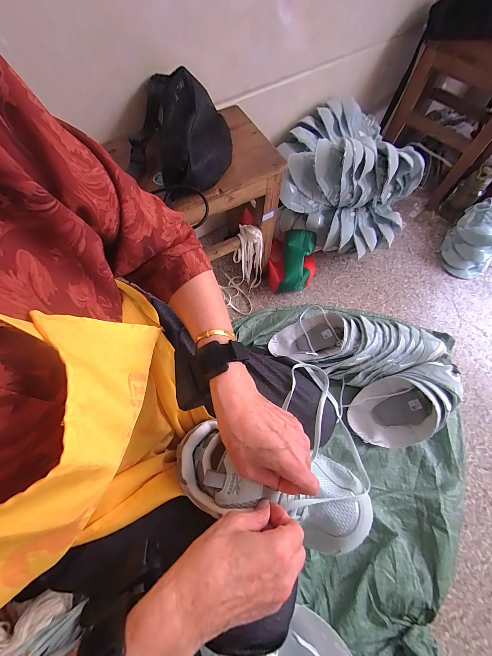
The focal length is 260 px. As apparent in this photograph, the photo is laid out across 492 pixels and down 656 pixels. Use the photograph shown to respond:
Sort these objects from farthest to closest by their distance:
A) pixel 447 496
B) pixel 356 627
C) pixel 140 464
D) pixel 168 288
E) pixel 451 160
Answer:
pixel 451 160 > pixel 447 496 > pixel 356 627 > pixel 140 464 > pixel 168 288

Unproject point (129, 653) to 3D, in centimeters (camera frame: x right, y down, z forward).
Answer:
(-7.9, 22.3, 17.6)

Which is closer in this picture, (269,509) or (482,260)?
(269,509)

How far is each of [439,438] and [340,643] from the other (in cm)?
48.9

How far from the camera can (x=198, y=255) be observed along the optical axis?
0.944ft

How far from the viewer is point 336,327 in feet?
2.486

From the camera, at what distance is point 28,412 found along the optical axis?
7.40 inches

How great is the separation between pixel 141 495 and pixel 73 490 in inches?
6.35

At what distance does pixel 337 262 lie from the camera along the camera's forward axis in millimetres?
920

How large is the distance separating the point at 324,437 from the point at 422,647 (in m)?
0.555

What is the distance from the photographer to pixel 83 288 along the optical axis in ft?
0.732

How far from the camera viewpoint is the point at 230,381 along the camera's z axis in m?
0.253

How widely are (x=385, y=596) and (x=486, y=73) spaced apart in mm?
1246

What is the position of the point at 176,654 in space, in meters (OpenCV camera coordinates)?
(-0.050, 0.234, 0.185)

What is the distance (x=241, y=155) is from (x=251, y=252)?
26.2 centimetres

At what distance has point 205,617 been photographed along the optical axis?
0.192 meters

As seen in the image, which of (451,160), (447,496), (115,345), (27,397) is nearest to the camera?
(27,397)

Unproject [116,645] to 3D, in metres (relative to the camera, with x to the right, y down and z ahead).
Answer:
(-0.090, 0.221, 0.179)

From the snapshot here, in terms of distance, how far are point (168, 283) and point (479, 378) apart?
0.911 meters

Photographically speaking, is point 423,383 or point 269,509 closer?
point 269,509

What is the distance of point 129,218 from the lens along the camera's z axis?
0.779 ft

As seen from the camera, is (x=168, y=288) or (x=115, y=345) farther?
(x=168, y=288)

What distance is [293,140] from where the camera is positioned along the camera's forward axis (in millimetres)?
770
